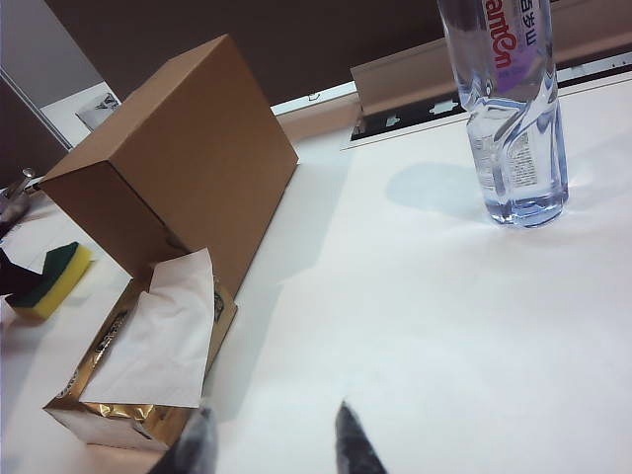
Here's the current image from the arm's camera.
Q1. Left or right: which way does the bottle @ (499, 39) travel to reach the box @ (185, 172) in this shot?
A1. left

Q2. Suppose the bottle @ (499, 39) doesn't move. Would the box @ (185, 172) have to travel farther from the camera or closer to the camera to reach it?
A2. closer

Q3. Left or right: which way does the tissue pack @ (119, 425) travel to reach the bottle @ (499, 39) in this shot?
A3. right

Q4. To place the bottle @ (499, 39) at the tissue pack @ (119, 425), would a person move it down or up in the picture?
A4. down

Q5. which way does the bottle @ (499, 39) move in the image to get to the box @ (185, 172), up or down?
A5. down

